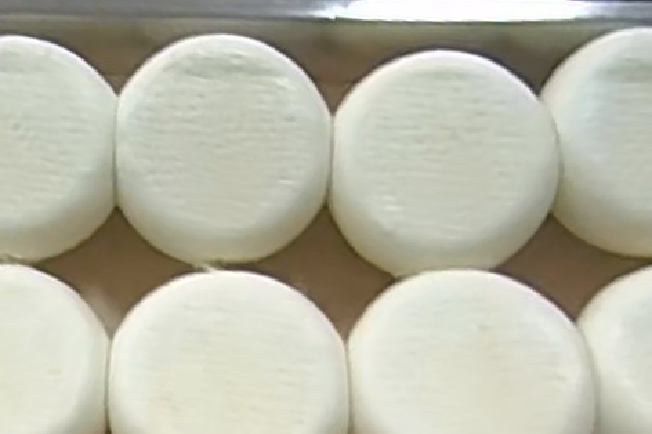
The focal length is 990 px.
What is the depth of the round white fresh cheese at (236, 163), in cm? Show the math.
Endpoints: (222, 34), (222, 263)
True span ≈ 10.5 cm
Span in pixels = 263 − 34 = 229 px
Distance from the camera = focal length × true span ÷ span in pixels = 990 × 10.5 ÷ 229 = 45.4 cm
